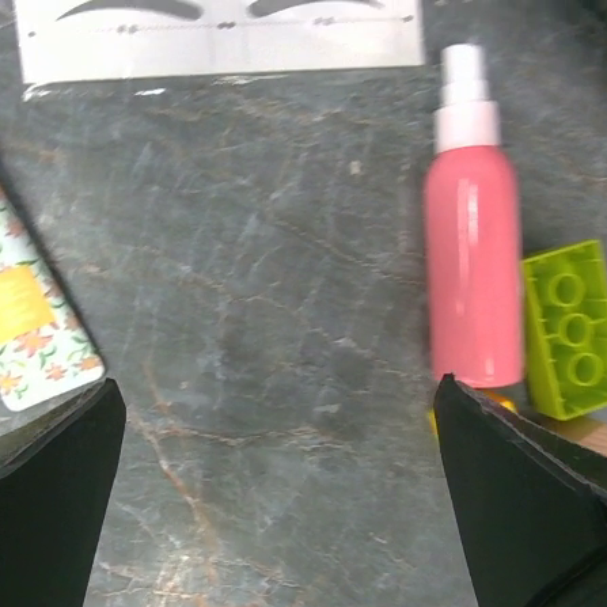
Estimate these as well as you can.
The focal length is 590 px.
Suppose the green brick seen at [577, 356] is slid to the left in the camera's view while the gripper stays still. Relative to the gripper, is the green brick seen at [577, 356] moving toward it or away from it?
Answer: toward it
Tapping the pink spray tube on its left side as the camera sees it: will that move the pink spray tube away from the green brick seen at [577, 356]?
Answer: no
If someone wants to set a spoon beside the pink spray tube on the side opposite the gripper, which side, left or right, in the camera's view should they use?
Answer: right
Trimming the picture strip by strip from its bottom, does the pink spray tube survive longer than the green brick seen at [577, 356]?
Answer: yes
